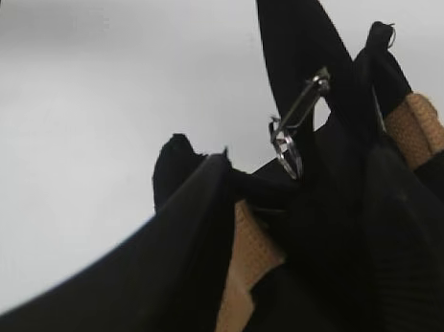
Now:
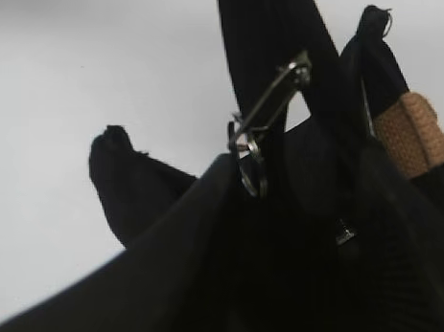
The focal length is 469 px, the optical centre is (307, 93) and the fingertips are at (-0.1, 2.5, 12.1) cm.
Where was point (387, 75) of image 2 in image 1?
[393, 78]
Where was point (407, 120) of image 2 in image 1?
[412, 116]
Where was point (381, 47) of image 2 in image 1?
[386, 56]
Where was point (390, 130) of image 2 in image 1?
[399, 126]
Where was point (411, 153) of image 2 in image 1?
[418, 144]
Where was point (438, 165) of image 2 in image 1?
[439, 152]
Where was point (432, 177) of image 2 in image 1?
[436, 164]
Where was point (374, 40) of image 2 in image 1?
[381, 51]
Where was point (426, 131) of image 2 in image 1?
[428, 125]
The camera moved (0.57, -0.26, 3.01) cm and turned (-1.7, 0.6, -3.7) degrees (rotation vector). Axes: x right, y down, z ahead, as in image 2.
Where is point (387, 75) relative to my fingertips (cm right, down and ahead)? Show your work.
Same point in image 1: (393, 78)
Lens distortion: small
With the camera's turn undone = (393, 78) rotated by (1.7, -0.6, 3.7) degrees = (389, 70)
Shift in y = 70 − 75 = -5 px, too small to triangulate
Depth by eye ≈ 16.6 cm
Right of the camera = (x − centre x) × depth ÷ focal length = (387 − 307) × 16.6 ÷ 469 = 2.8 cm
Down from the camera = (y − centre y) × depth ÷ focal length = (75 − 93) × 16.6 ÷ 469 = -0.6 cm
From the fingertips = (right, down, depth) − fingertips = (2.8, -0.6, 16.6) − (-0.1, 2.5, 12.1) = (2.9, -3.1, 4.5) cm
Would the fingertips close on that exact spot? no
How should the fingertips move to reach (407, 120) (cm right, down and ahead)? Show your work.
Same point in image 1: (412, 116)
Lens distortion: small
With the camera's turn undone = (412, 116) rotated by (1.7, -0.6, 3.7) degrees = (405, 109)
Shift in y = 109 − 120 = -11 px
Pixels from centre = 109 − 93 = 16 px
Depth = (focal length × move down − pixels from centre × move ahead) ÷ shift = (469 × (-0.26) − 16 × 3.01) ÷ (-11) = (-121.94 − 48.16) ÷ (-11) = -170.1 ÷ (-11) = 15.5 cm
Right of the camera = (x − centre x) × depth ÷ focal length = (407 − 307) × 15.5 ÷ 469 = 3.3 cm
Down from the camera = (y − centre y) × depth ÷ focal length = (120 − 93) × 15.5 ÷ 469 = 0.9 cm
From the fingertips = (right, down, depth) − fingertips = (3.3, 0.9, 15.5) − (-0.1, 2.5, 12.1) = (3.4, -1.6, 3.4) cm
Would the fingertips close on that exact spot? no
